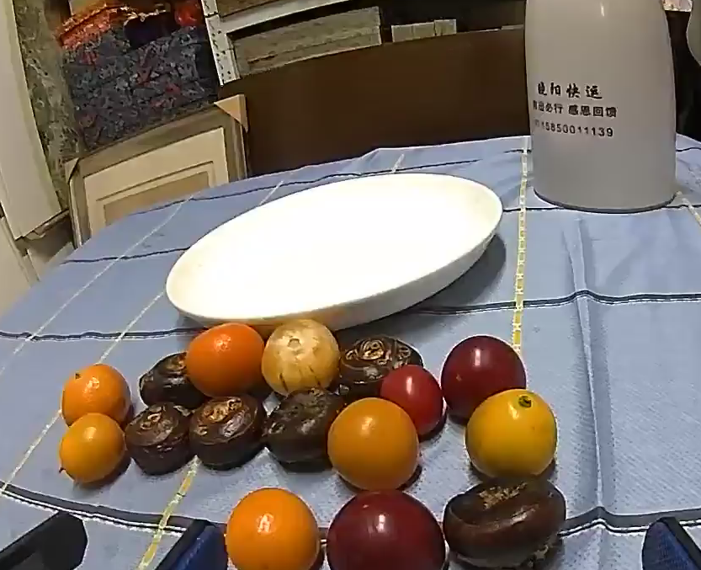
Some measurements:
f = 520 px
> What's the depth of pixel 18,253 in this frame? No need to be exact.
Approximately 135 centimetres
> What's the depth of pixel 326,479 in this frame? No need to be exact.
Approximately 22 centimetres
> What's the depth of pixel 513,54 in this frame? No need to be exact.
Approximately 109 centimetres
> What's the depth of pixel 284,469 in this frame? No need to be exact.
Approximately 23 centimetres
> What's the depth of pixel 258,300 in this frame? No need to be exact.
Approximately 38 centimetres
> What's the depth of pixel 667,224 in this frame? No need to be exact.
Approximately 37 centimetres
